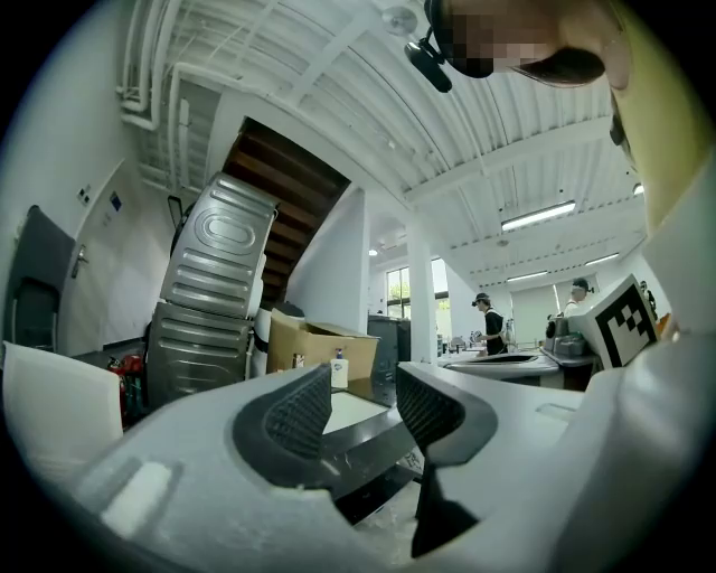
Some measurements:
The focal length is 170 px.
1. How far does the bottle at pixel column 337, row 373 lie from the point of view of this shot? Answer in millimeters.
782 millimeters.
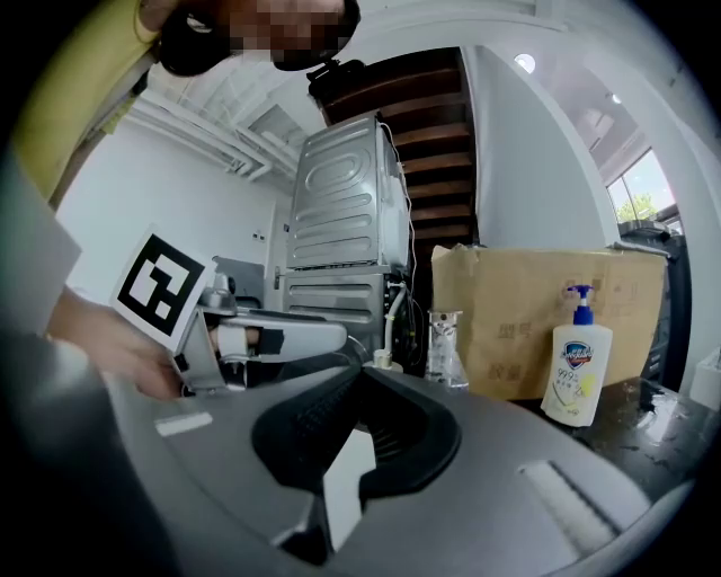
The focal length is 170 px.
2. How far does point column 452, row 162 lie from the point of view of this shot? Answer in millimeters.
1254 millimeters.
